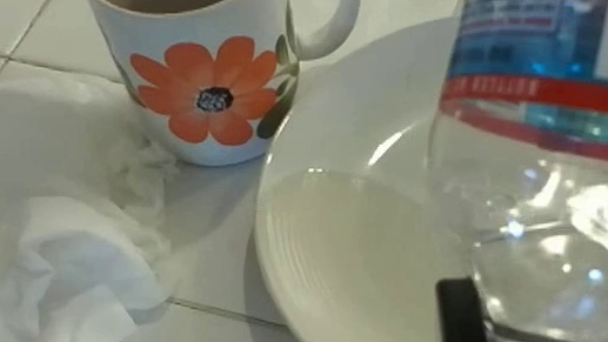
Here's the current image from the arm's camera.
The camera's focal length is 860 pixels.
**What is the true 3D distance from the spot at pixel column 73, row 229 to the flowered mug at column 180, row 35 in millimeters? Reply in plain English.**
The estimated distance from the flowered mug at column 180, row 35 to the spot at pixel column 73, row 229 is 89 millimeters.

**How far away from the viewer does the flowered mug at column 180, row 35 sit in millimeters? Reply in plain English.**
In camera coordinates, the flowered mug at column 180, row 35 has a depth of 348 millimeters.

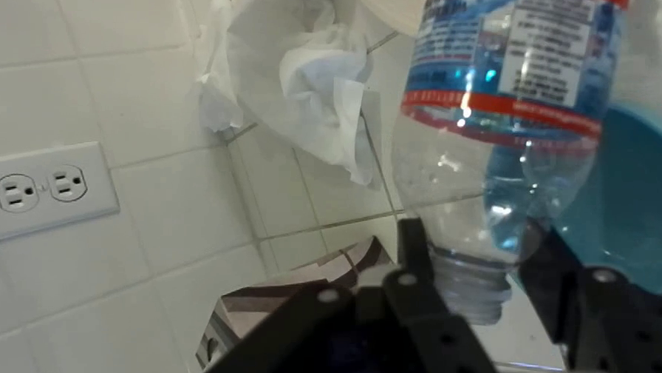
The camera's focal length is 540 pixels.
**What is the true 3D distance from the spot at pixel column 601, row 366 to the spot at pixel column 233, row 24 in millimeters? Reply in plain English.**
The estimated distance from the spot at pixel column 233, row 24 to the spot at pixel column 601, row 366 is 378 millimeters.

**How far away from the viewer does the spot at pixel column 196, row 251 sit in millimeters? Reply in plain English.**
In camera coordinates, the spot at pixel column 196, row 251 has a depth of 559 millimeters.

